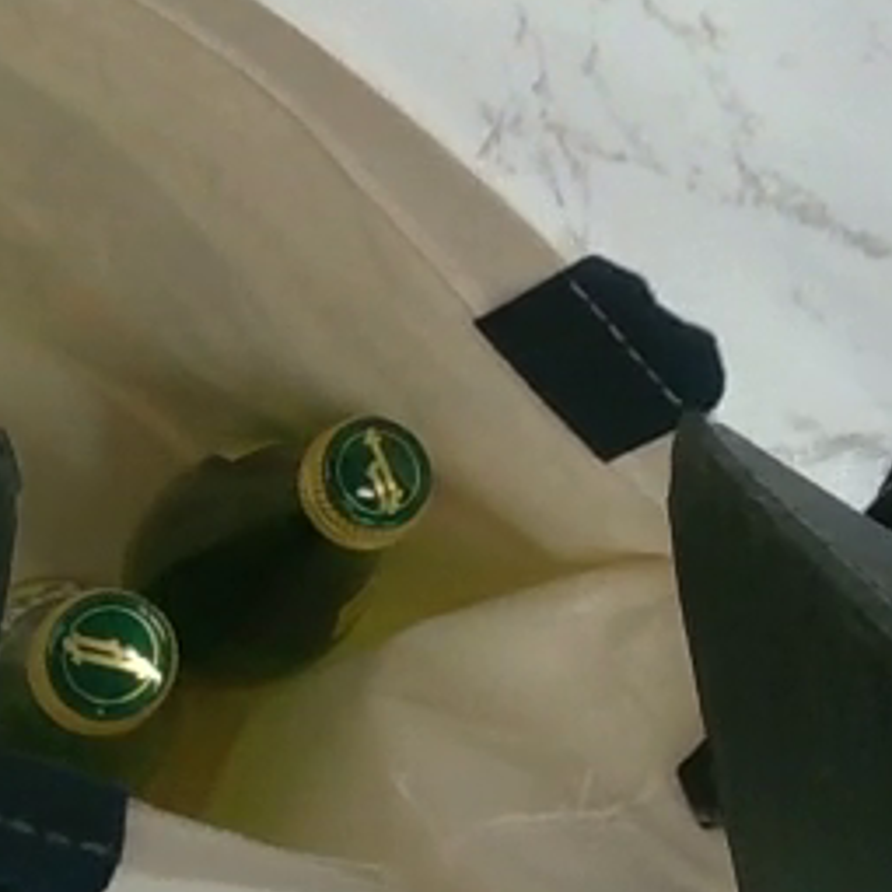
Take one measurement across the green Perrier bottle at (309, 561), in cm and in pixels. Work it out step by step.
Actual size ≈ 5.2 cm
Edge pixels: (236, 455), (351, 622)
Size in the image = sqrt((351 - 236)^2 + (622 - 455)^2) = 203 px
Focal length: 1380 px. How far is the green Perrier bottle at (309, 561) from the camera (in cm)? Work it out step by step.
Depth = focal length * actual size / size in the image = 1380 * 5.2 / 203 = 35.3 cm
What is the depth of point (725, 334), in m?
0.564
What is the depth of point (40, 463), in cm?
45.7
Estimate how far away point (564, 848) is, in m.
0.228
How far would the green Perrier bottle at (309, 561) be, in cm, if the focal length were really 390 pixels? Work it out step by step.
Depth = focal length * actual size / size in the image = 390 * 5.2 / 203 = 10.0 cm
